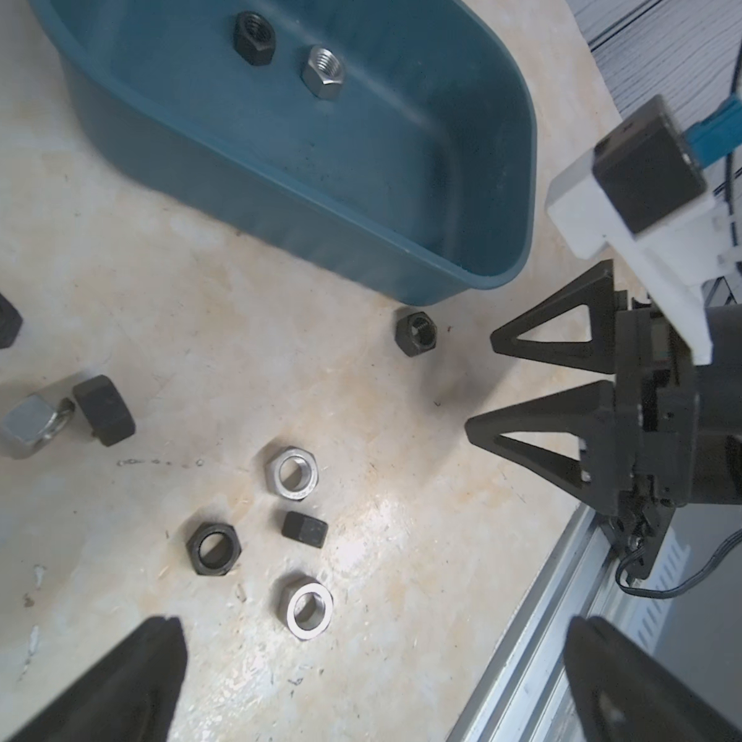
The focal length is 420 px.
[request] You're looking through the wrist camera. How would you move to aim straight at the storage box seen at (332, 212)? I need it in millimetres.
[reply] 12 to the left, then 72 up
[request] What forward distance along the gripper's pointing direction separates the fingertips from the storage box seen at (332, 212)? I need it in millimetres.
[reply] 125
